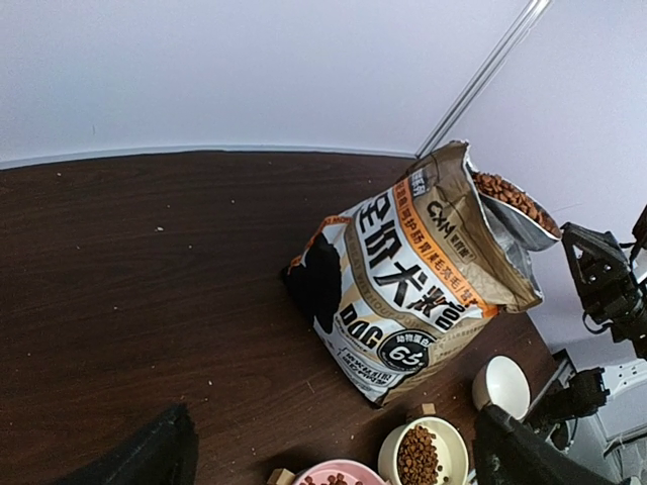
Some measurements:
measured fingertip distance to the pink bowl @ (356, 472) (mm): 319
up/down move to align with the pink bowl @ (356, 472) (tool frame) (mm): 285 down
